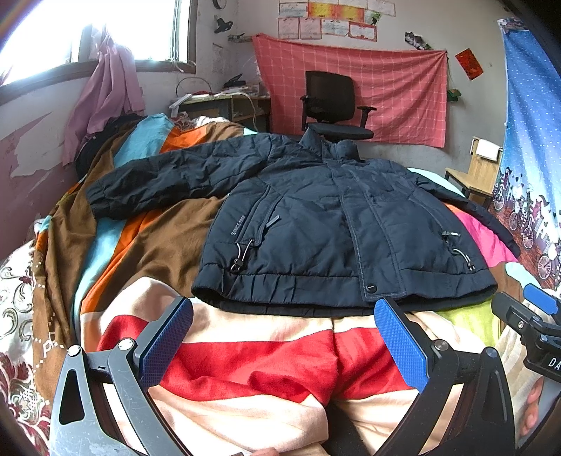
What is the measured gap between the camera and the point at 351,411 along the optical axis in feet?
0.516

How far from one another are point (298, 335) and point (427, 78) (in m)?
2.387

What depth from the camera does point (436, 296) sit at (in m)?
0.230

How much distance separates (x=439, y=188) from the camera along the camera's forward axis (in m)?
0.465

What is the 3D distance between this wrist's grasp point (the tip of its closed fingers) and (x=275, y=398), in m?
0.100

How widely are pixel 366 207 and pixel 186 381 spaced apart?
0.386 meters

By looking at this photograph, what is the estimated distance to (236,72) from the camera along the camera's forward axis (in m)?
1.600

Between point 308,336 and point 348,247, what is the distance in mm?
132

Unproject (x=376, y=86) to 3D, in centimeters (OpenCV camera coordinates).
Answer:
(87.3, -136.1, 147.7)

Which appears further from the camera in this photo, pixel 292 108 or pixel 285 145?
pixel 292 108

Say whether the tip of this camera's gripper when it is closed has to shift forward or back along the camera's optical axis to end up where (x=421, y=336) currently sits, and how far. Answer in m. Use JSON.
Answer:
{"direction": "back", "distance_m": 0.064}

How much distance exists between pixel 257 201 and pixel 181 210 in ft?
0.516

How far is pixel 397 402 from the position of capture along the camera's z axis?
0.146m

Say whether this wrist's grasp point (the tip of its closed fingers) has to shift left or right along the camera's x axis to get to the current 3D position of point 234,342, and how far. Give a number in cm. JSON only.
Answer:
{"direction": "left", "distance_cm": 5.0}

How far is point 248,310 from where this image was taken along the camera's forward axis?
0.808ft

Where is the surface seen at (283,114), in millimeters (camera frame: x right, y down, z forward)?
(32, -1114, 1764)

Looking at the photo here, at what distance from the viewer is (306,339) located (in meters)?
0.211

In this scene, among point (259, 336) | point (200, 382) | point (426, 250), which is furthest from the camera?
point (426, 250)

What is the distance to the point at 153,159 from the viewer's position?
44.4 cm

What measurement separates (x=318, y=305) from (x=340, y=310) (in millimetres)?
30

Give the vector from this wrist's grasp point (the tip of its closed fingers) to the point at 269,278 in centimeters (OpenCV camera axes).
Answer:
(-1.3, 1.7, 12.8)

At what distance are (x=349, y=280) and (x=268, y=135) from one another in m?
0.563

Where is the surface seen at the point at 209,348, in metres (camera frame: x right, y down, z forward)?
(-0.075, 0.120, 0.199)

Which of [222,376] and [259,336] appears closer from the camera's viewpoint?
[222,376]

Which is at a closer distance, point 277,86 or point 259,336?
point 259,336

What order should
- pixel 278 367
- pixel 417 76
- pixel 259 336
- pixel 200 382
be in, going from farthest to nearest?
1. pixel 417 76
2. pixel 259 336
3. pixel 278 367
4. pixel 200 382

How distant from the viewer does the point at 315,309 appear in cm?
24.5
